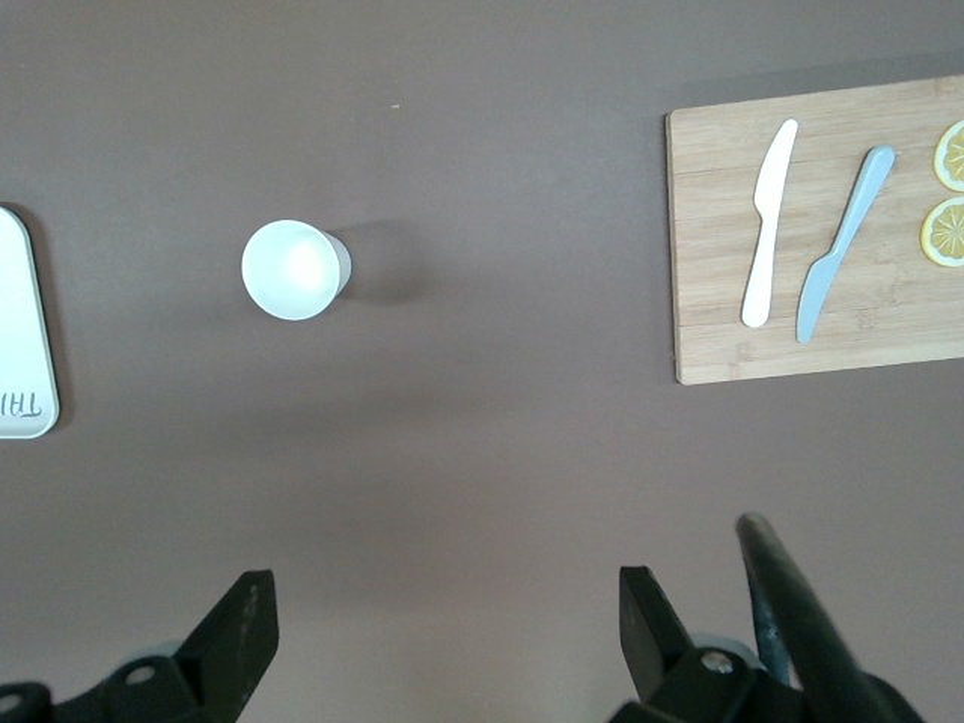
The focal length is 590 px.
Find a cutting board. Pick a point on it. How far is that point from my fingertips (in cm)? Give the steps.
Where the fingertips would meet: pixel (447, 576), depth ≈ 16.4 cm
Cutting board: pixel (821, 225), depth ≈ 49.8 cm
Forward = object depth - fingertip depth = 49.8 - 16.4 = 33.4 cm
Right of the fingertips ≈ 30.0 cm
Down from the fingertips ≈ -17.9 cm
Total distance = √(forward² + right² + down²) = √(33.4² + 30.0² + (-17.9)²) = 48.3 cm
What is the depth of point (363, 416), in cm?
55.4
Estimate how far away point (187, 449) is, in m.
0.57
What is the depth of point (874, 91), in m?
0.47
